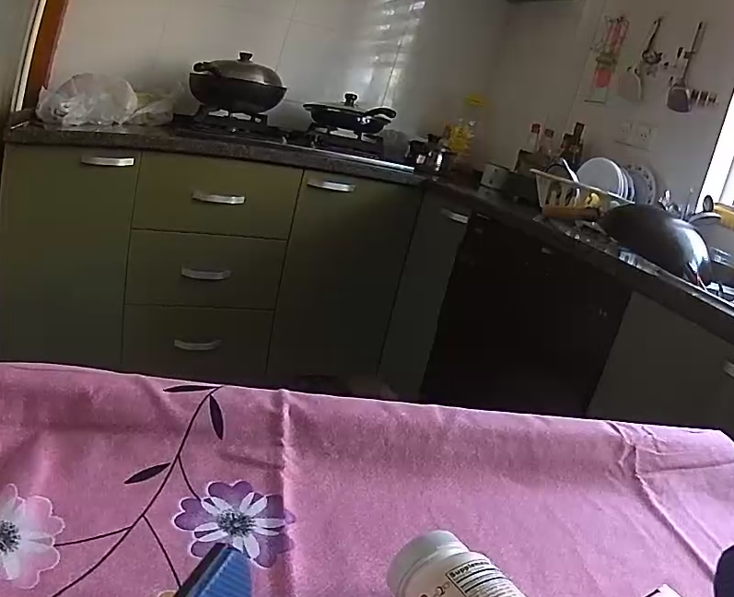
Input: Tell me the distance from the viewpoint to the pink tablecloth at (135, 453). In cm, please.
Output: 29.9 centimeters
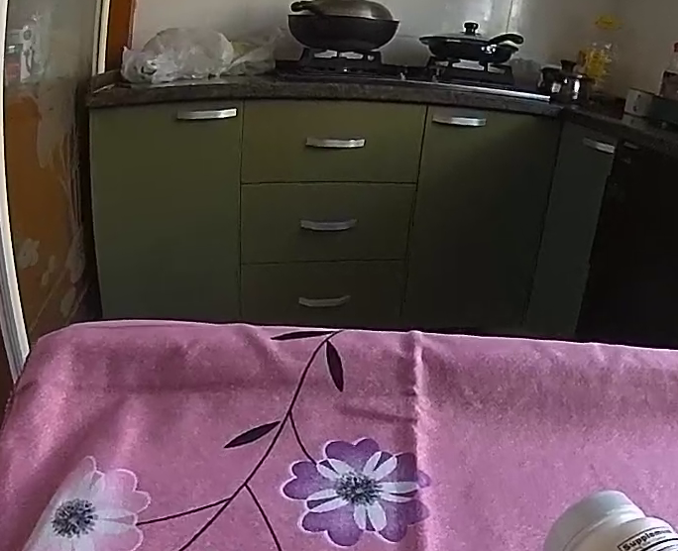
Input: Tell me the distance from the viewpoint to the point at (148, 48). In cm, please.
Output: 166.8 centimeters
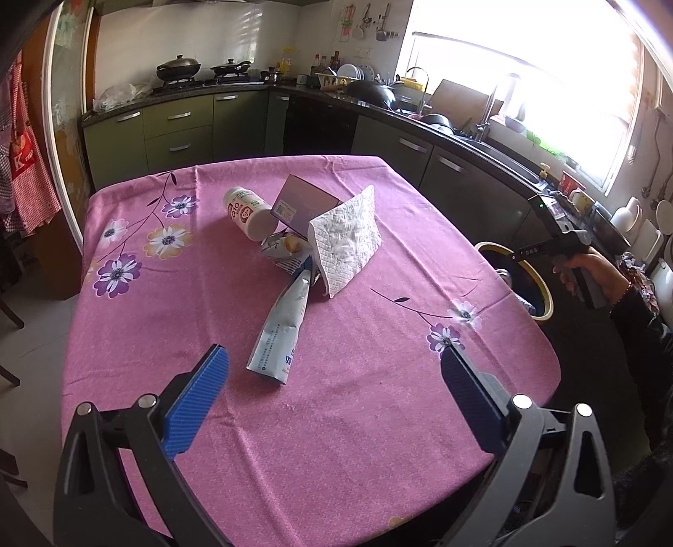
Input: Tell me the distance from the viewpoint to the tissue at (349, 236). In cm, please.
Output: 27.0 centimeters
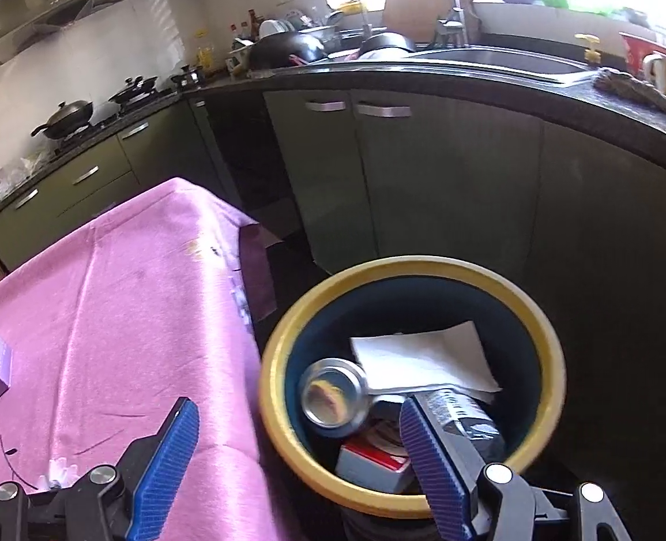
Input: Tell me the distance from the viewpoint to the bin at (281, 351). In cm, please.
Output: 27.9 centimeters
